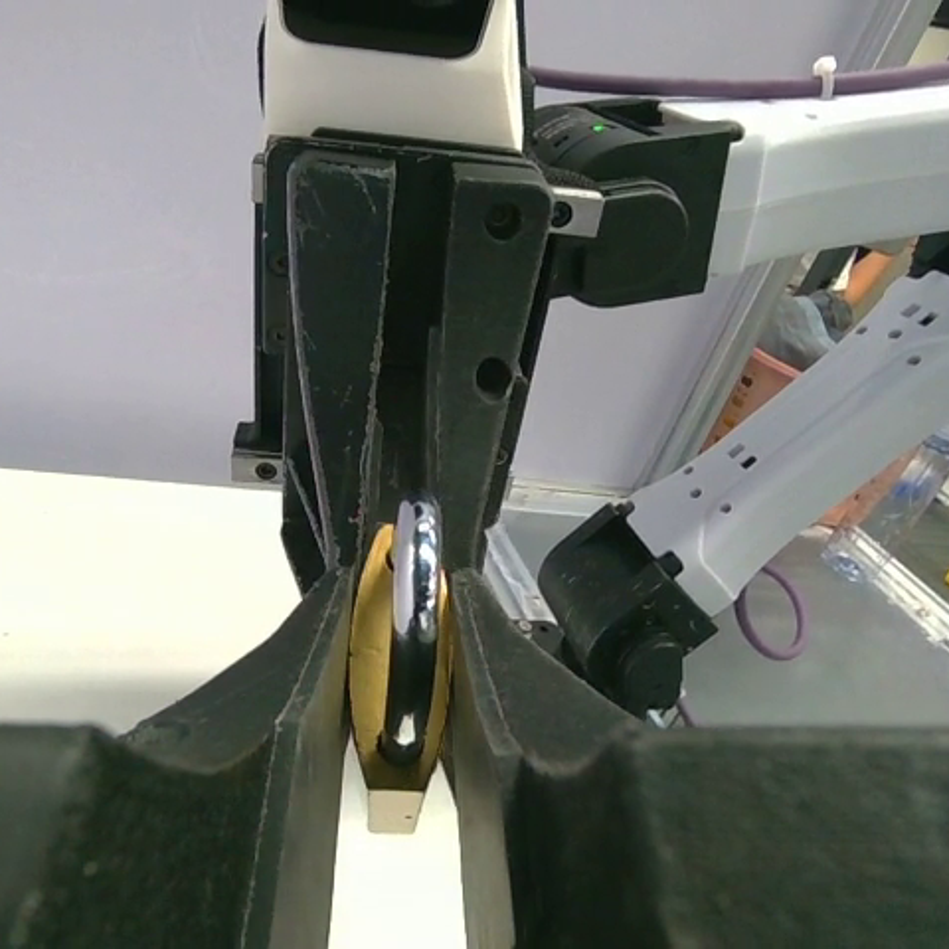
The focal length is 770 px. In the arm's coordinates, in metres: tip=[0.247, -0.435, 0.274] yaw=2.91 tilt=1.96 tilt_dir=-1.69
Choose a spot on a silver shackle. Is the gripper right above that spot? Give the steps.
Silver shackle: at (414, 596)
Spot straight below the gripper: below the picture
Offset right in the picture ≈ -0.001 m
Offset up in the picture ≈ -0.029 m, after correcting for the viewing angle (in raw pixels, the point is above the landing spot)
Picture right, in the arm's axes = (cos(yaw), sin(yaw)) = (cos(2.91), sin(2.91)) = (-0.973, 0.230)
Picture up, in the arm's axes = (-sin(yaw), cos(yaw)) = (-0.230, -0.973)
Move = offset right × picture right + offset up × picture up = -0.001 × (-0.973, 0.230) + (-0.029) × (-0.230, -0.973) = (0.008, 0.028) m
Target = tip + move = (0.247, -0.435) + (0.008, 0.028) = (0.255, -0.407) m
Distance to move = √(0.008² + 0.028²) = 0.029 m
Lined up (within 0.02 m)? 0.029 ≥ 0.02, so no
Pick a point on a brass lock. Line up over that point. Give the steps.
Brass lock: at (370, 641)
Spot straight below the gripper: below the picture
Offset right in the picture ≈ -0.005 m
Offset up in the picture ≈ -0.027 m, after correcting for the viewing angle (in raw pixels, the point is above the landing spot)
Picture right, in the arm's axes = (cos(yaw), sin(yaw)) = (cos(2.91), sin(2.91)) = (-0.973, 0.230)
Picture up, in the arm's axes = (-sin(yaw), cos(yaw)) = (-0.230, -0.973)
Move = offset right × picture right + offset up × picture up = -0.005 × (-0.973, 0.230) + (-0.027) × (-0.230, -0.973) = (0.011, 0.025) m
Target = tip + move = (0.247, -0.435) + (0.011, 0.025) = (0.258, -0.410) m
Distance to move = √(0.011² + 0.025²) = 0.027 m
Already lined up (within 0.02 m)? 0.027 ≥ 0.02, so no
